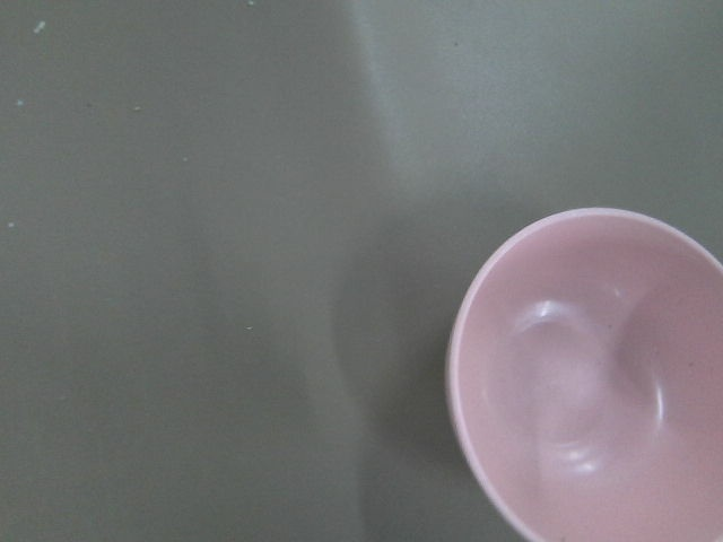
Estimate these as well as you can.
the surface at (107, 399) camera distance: 22.7 centimetres.
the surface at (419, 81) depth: 28.3 centimetres.
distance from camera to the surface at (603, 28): 30.8 centimetres.
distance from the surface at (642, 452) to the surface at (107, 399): 24.3 centimetres.
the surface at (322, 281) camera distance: 25.1 centimetres.
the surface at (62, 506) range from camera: 21.5 centimetres.
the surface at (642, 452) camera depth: 24.5 centimetres.
